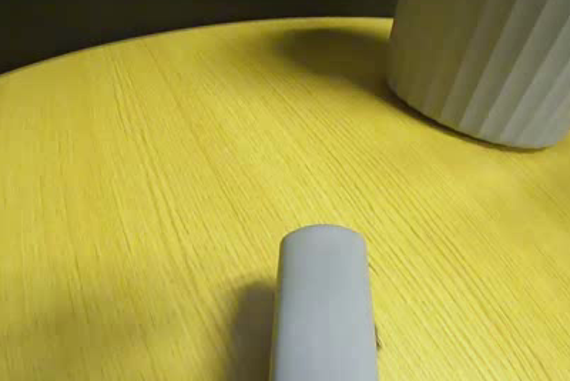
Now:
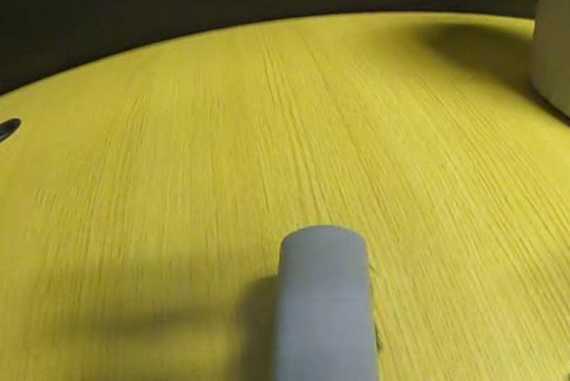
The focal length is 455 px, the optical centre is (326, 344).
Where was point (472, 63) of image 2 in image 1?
[326, 69]
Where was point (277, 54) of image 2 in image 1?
[124, 77]
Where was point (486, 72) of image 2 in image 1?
[340, 77]
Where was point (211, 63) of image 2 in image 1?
[58, 92]
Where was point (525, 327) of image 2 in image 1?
[410, 339]
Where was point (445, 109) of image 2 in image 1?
[299, 120]
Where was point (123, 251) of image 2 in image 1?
out of view
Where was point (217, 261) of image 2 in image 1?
[83, 312]
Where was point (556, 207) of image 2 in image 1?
[423, 211]
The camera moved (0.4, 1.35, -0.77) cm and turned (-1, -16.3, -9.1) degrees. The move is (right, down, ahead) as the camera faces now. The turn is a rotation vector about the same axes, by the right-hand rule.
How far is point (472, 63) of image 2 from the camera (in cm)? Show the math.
Match in image 1: (326, 69)
Lens distortion: too large to triangulate
Estimated depth ≈ 30.6 cm
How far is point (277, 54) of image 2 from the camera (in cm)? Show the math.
Match in image 1: (124, 77)
Lens distortion: too large to triangulate
Estimated depth ≈ 31.4 cm
